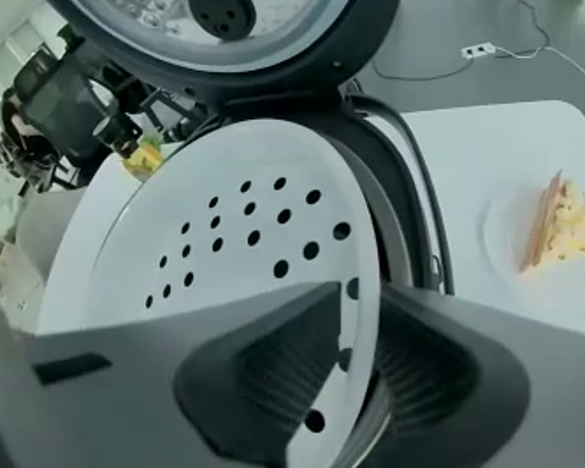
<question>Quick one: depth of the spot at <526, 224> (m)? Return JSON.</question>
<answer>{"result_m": 0.24}</answer>
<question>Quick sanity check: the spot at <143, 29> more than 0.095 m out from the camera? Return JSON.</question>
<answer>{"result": true}</answer>
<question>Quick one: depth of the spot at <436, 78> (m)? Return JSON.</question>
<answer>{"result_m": 1.24}</answer>
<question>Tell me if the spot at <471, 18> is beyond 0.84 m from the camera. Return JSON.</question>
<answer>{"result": true}</answer>
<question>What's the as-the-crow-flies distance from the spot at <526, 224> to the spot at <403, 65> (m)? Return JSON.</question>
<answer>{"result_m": 1.65}</answer>
